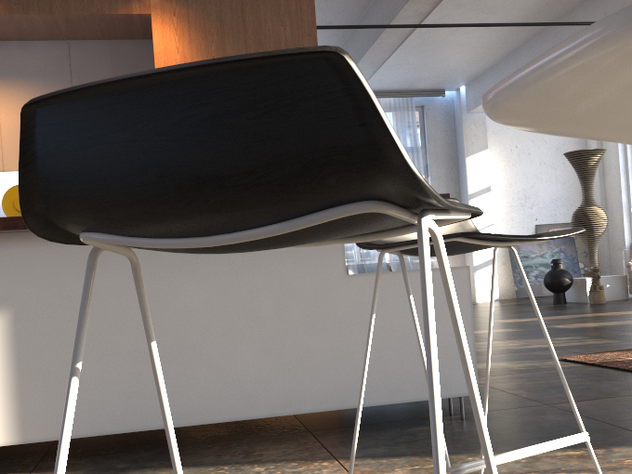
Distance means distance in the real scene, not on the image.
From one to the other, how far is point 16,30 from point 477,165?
10.8m

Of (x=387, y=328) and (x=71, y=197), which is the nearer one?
(x=71, y=197)

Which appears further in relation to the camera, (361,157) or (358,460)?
(358,460)

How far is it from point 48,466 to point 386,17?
744cm

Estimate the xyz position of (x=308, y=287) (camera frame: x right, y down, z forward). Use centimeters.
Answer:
(-3, 21, 336)

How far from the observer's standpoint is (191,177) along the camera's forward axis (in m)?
0.68

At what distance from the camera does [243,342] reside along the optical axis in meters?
3.30

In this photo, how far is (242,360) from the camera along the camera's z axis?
130 inches

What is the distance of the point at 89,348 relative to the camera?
3201 millimetres

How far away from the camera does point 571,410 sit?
3505 millimetres

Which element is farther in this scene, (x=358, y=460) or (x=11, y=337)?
(x=11, y=337)

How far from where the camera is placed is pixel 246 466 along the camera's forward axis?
2.93 m

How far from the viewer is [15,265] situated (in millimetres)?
3176

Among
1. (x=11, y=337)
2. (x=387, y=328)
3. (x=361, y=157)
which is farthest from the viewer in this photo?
(x=387, y=328)

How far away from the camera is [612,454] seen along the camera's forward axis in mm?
2658

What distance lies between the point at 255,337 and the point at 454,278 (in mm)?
880

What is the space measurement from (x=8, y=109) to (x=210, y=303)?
3.21 m

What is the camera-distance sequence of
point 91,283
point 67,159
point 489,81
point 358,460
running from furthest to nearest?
point 489,81 > point 358,460 > point 91,283 > point 67,159

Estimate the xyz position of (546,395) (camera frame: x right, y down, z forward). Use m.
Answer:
(1.12, 0.77, 3.95)

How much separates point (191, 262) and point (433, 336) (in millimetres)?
2681

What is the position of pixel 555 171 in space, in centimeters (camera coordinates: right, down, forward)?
(464, -127, 1586)

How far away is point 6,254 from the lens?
317cm

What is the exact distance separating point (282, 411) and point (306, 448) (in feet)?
0.72
